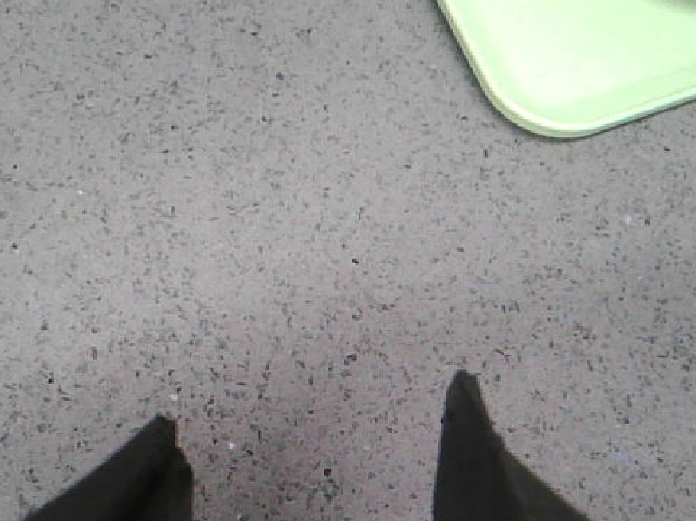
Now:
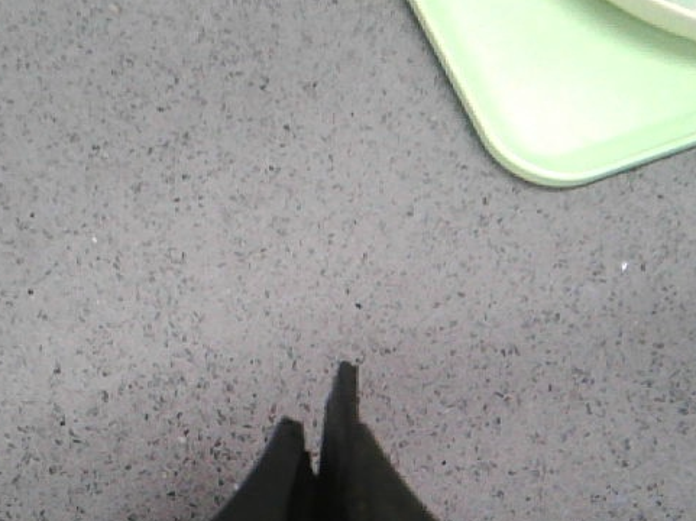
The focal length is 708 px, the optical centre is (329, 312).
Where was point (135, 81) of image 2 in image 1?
[120, 27]
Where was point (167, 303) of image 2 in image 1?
[157, 257]
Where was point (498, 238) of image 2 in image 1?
[499, 191]
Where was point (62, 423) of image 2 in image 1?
[51, 380]
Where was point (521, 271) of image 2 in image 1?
[522, 225]
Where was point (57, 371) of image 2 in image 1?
[44, 327]
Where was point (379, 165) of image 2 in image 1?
[376, 116]
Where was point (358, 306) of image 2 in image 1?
[354, 261]
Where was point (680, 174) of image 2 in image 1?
[687, 125]
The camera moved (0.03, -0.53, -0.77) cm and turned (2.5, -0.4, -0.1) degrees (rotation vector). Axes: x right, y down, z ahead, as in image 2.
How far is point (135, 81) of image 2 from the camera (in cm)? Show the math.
In image 1: (120, 27)
Lens distortion: small
With the camera's turn undone = (120, 27) rotated by (-2.5, 0.4, 0.1) degrees = (129, 62)
Disparity in y = 62 - 81 = -19 px
Pixels from centre = 62 - 312 = -250 px
Depth = (focal length · move down - pixels from centre · move ahead) / disparity = (708 · (-0.53) - (-250) · (-0.77)) / (-19) = (-375.24 - 192.5) / (-19) = -567.74 / (-19) = 29.9 cm
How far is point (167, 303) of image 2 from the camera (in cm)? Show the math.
In image 1: (157, 257)
Lens distortion: small
With the camera's turn undone = (157, 257) rotated by (-2.5, 0.4, 0.1) degrees = (163, 288)
Disparity in y = 288 - 303 = -15 px
Pixels from centre = 288 - 312 = -24 px
Depth = (focal length · move down - pixels from centre · move ahead) / disparity = (708 · (-0.53) - (-24) · (-0.77)) / (-15) = (-375.24 - 18.48) / (-15) = -393.72 / (-15) = 26.2 cm
